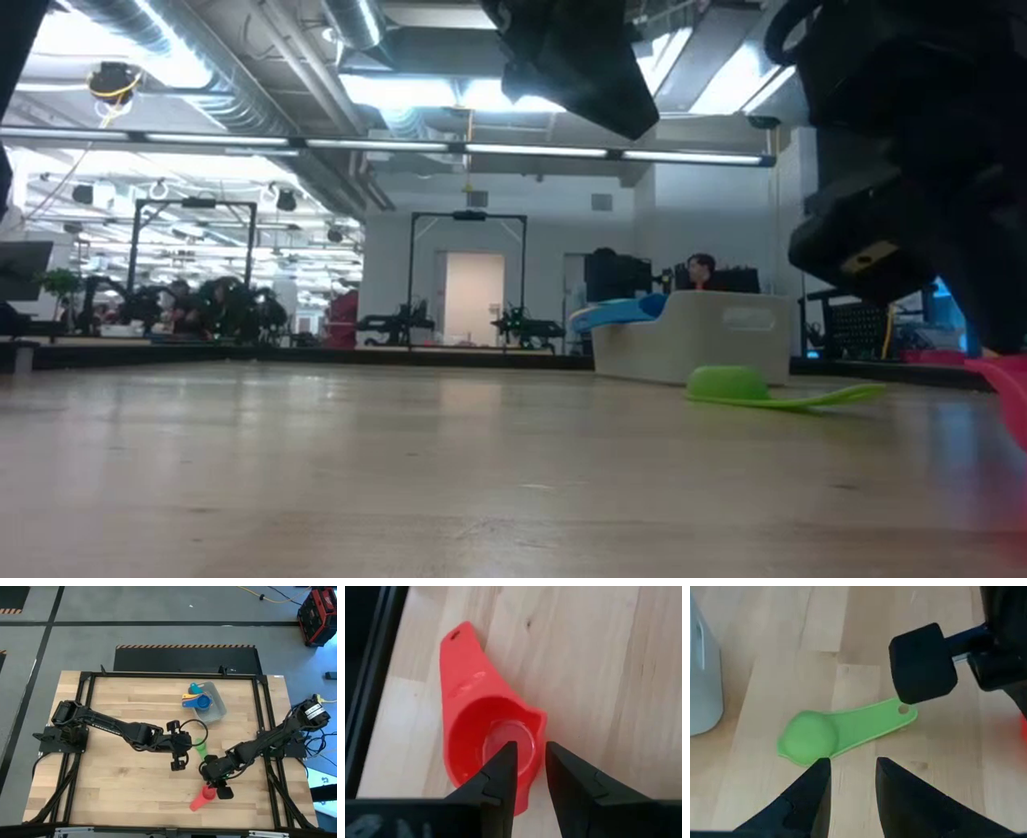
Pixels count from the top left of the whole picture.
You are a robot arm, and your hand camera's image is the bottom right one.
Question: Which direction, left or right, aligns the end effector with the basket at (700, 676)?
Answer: Pretty sure it's left.

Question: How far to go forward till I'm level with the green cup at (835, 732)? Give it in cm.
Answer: I'd say 16.4 cm.

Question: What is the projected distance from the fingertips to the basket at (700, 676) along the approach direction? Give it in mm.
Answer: Something like 163 mm.

